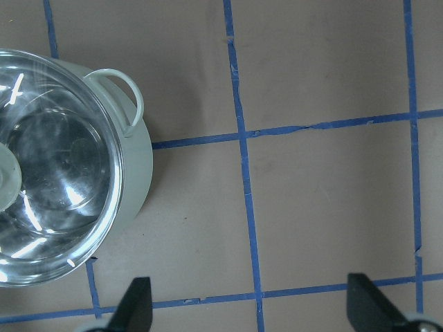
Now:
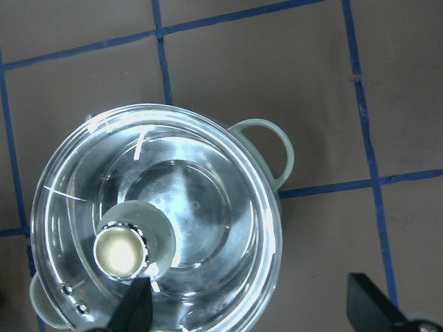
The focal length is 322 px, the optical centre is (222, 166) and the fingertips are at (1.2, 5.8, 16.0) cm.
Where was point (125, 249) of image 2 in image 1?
out of view
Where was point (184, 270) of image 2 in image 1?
[58, 210]
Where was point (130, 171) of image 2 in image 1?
[8, 116]
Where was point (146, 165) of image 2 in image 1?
[23, 111]
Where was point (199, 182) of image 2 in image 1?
[75, 130]
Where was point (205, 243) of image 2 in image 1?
[81, 188]
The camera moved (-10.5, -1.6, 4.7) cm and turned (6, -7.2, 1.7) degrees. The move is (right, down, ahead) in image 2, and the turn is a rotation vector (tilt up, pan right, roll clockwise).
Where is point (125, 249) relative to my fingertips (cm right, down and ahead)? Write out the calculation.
Match in image 1: out of view, so can't triangulate
Estimated depth: about 23.6 cm
Right of the camera = (x - centre x) * depth / focal length = (125 - 222) * 23.6 / 322 = -7.1 cm
Down from the camera = (y - centre y) * depth / focal length = (249 - 166) * 23.6 / 322 = 6.1 cm
From the fingertips = (right, down, depth) - fingertips = (-7.1, 6.1, 23.6) - (1.2, 5.8, 16.0) = (-8.3, 0.3, 7.6) cm
Between the fingers? no
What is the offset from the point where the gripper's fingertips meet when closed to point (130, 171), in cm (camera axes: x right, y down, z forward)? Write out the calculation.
Match in image 1: (8, 116)
Lens distortion: small
Without the rotation = (8, 116) rotated by (-6, 7.2, -1.7) degrees = (63, 158)
Shift in x = 63 - 130 = -67 px
Pixels from centre = 63 - 222 = -159 px
Depth = (focal length * move right - pixels from centre * move ahead) / shift = (322 * (-10.5) - (-159) * 4.7) / (-67) = (-3381 - (-747.3)) / (-67) = -2633.7 / (-67) = 39.3 cm
Right of the camera = (x - centre x) * depth / focal length = (130 - 222) * 39.3 / 322 = -11.2 cm
Down from the camera = (y - centre y) * depth / focal length = (171 - 166) * 39.3 / 322 = 0.6 cm
From the fingertips = (right, down, depth) - fingertips = (-11.2, 0.6, 39.3) - (1.2, 5.8, 16.0) = (-12.4, -5.2, 23.3) cm
Between the fingers? no
